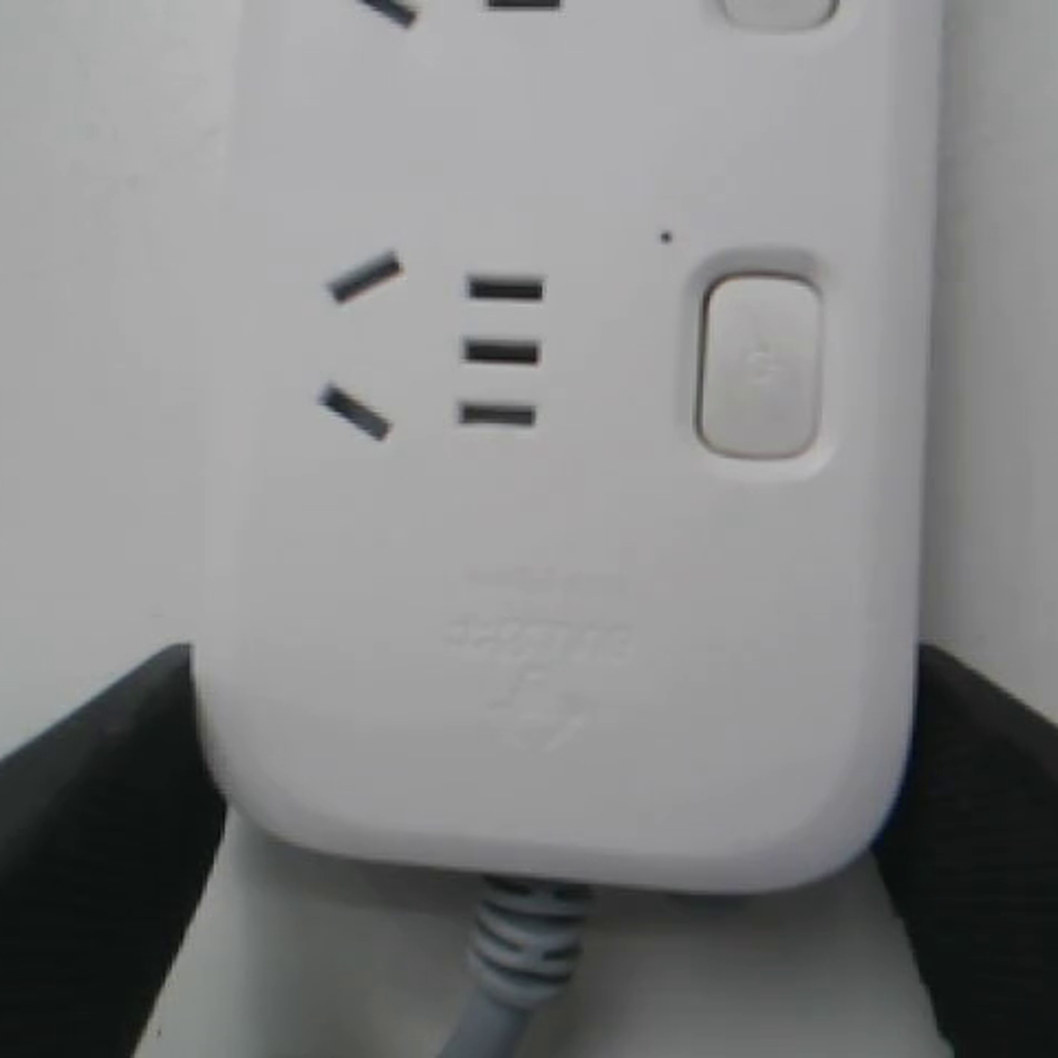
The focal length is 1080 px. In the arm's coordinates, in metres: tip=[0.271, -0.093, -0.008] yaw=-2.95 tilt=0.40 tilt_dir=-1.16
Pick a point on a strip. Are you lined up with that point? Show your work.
Strip: pixel (549, 552)
Going straight down, the gripper lands at: (559, 769)
Error right in the picture ≈ 0.001 m
Error up in the picture ≈ 0.024 m
Picture right, in the arm's axes = (cos(yaw), sin(yaw)) = (cos(-2.95), sin(-2.95)) = (-0.982, -0.190)
Picture up, in the arm's axes = (-sin(yaw), cos(yaw)) = (0.190, -0.982)
Move = error right * picture right + error up * picture up = 0.001 * (-0.982, -0.190) + 0.024 * (0.190, -0.982) = (0.004, -0.024) m
Goal = tip + move = (0.271, -0.093) + (0.004, -0.024) = (0.275, -0.117) m
Distance to move = sqrt(0.004^2 + (-0.024)^2) = 0.024 m
Lined up (within 0.02 m)? 0.024 >= 0.02, so no
